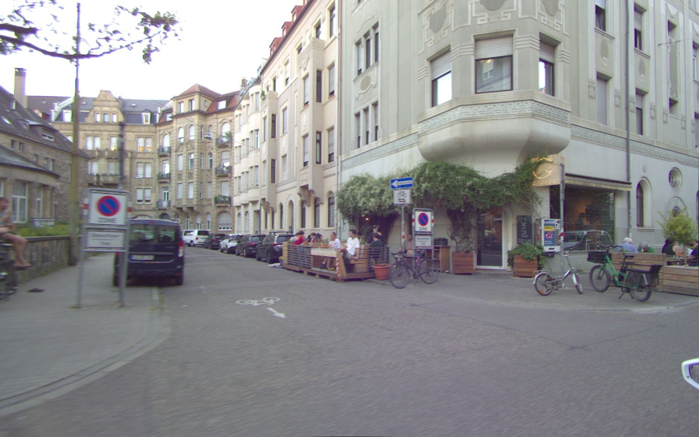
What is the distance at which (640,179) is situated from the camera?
15913 millimetres

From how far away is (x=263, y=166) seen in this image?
31.1m

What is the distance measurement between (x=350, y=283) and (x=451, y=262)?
3666 mm

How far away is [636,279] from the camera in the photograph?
24.4 ft

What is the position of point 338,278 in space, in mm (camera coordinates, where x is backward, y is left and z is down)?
(-11071, 411, 1697)

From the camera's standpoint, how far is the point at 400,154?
14.9m

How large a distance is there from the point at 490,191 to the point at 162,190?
51.9m

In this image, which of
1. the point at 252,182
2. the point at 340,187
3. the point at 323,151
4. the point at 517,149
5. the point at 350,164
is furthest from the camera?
the point at 252,182

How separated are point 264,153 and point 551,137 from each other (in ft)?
77.7

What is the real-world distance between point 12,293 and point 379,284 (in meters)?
7.97

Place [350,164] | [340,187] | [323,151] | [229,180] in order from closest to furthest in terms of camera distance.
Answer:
1. [340,187]
2. [350,164]
3. [323,151]
4. [229,180]

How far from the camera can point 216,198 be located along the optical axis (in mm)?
45046

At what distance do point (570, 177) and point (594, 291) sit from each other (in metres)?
5.58

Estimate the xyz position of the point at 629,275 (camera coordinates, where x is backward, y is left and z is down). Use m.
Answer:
(-7.77, -6.01, 1.13)

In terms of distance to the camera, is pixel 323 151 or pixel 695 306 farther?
pixel 323 151

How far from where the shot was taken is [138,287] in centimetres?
874

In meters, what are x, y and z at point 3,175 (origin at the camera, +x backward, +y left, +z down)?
(-21.30, 20.73, -2.60)

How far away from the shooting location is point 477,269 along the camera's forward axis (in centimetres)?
1198

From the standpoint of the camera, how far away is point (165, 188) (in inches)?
2019

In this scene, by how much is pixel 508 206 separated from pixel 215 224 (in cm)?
4109

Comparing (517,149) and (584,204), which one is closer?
(517,149)

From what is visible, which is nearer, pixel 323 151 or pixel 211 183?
pixel 323 151

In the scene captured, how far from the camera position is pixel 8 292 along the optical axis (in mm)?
7226
